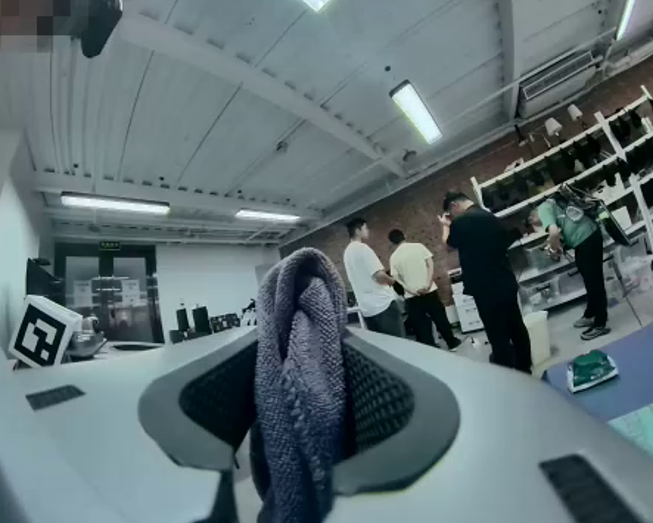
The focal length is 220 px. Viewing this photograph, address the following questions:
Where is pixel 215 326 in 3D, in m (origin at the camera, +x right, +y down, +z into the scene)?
(-1.203, 0.755, 2.306)

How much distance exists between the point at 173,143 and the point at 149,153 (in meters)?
0.32

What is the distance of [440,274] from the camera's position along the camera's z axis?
11.822 feet

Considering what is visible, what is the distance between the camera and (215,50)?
0.97 meters

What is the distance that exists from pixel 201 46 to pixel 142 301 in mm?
4250

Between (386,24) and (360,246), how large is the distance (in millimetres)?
1986

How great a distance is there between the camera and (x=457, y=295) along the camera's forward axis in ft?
9.96

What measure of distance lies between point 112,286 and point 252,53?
14.280 feet

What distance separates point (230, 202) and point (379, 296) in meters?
2.58

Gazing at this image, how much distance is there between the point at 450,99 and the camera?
7.068ft

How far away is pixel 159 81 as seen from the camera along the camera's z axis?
105.9 cm

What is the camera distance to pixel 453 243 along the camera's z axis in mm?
1599

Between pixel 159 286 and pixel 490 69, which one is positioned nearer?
pixel 490 69

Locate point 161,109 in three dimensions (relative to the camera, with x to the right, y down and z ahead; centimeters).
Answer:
(-140.5, -125.2, 131.1)

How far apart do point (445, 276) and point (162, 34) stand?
172.57 inches

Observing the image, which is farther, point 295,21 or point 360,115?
point 360,115

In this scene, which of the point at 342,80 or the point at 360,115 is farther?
the point at 360,115

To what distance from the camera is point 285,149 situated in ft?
7.74

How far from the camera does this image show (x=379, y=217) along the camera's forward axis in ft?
13.80

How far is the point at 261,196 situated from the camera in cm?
351.4

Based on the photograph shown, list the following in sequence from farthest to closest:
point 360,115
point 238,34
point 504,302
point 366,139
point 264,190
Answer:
point 264,190
point 366,139
point 360,115
point 504,302
point 238,34

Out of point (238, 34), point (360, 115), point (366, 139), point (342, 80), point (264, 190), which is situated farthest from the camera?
point (264, 190)

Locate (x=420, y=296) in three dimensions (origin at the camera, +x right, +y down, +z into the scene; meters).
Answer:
(1.124, 0.441, 2.631)
